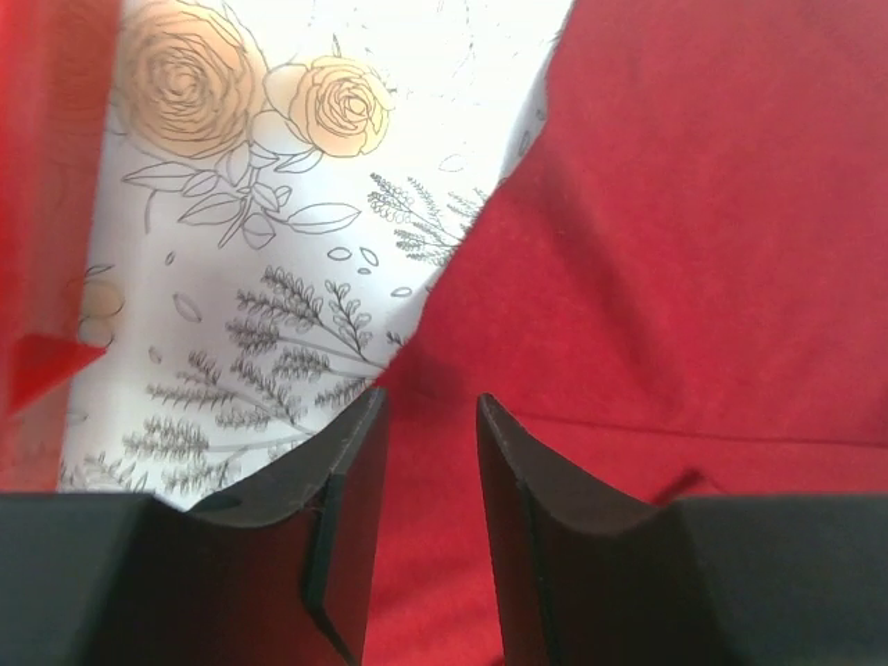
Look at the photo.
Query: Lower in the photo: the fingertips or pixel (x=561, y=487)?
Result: pixel (x=561, y=487)
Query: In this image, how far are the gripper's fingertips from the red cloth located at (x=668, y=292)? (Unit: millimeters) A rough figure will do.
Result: 86
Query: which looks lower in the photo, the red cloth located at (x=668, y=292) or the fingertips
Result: the fingertips
